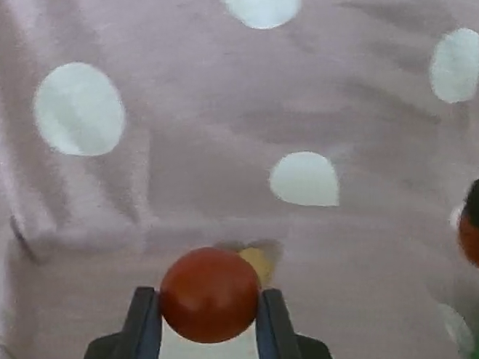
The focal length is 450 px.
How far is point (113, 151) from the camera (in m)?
0.305
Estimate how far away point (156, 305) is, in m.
0.116
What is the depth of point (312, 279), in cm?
31.9
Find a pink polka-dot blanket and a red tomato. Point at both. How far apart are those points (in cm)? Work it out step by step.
Pink polka-dot blanket: at (49, 35), depth ≈ 28.4 cm
Red tomato: at (210, 293), depth ≈ 11.6 cm
Offset across the image ≈ 17.8 cm
Depth offset = 28.4 - 11.6 = 16.8 cm
Distance = √(offset across the image² + depth offset²) = √(17.8² + 16.8²) = 24.5 cm
